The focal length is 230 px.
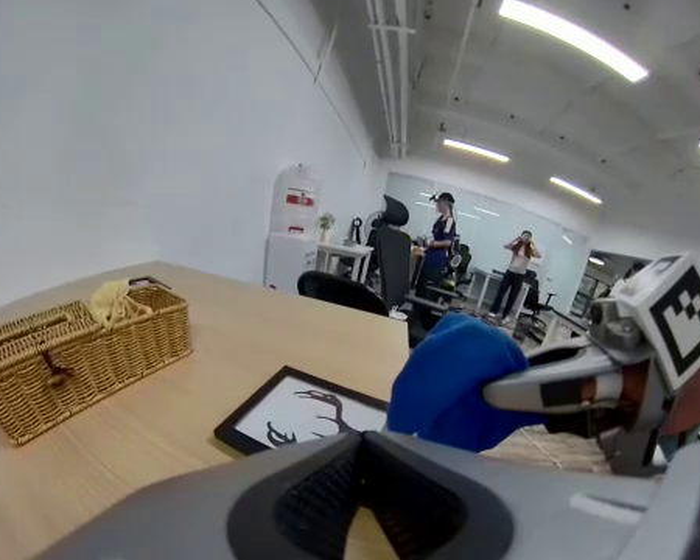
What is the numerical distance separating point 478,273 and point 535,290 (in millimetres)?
1134

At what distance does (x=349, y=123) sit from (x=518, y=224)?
3.64 meters

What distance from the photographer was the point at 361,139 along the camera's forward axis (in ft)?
10.38

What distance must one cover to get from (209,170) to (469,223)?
444.1 cm

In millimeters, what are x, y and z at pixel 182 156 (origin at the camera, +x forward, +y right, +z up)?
(834, -679, 538)

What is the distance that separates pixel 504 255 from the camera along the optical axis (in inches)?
165.24

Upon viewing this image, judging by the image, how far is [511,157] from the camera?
151.87 inches

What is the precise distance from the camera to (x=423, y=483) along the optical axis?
0.06 metres

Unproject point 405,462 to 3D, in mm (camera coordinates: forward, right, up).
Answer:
(68, 20, -65)

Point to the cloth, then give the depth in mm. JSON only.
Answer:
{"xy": [451, 383], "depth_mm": 168}

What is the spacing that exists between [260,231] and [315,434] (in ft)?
4.88

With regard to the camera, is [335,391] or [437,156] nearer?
[335,391]

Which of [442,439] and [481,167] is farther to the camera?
[481,167]

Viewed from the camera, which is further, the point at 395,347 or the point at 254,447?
the point at 395,347

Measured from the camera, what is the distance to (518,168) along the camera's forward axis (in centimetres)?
387.6

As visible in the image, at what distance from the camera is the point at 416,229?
4567 millimetres

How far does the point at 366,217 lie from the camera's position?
4330 millimetres

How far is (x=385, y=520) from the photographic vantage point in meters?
0.07
